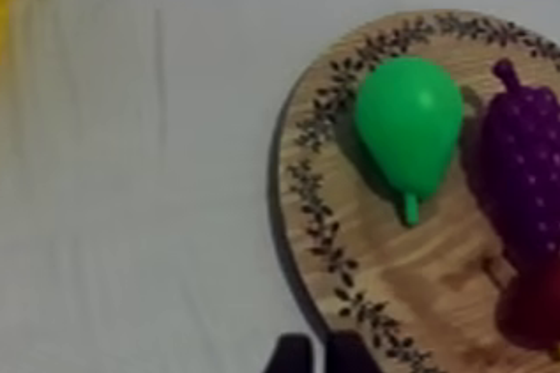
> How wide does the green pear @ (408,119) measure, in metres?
That'd be about 0.065m.
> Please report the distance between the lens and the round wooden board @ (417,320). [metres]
Looks like 0.405m.
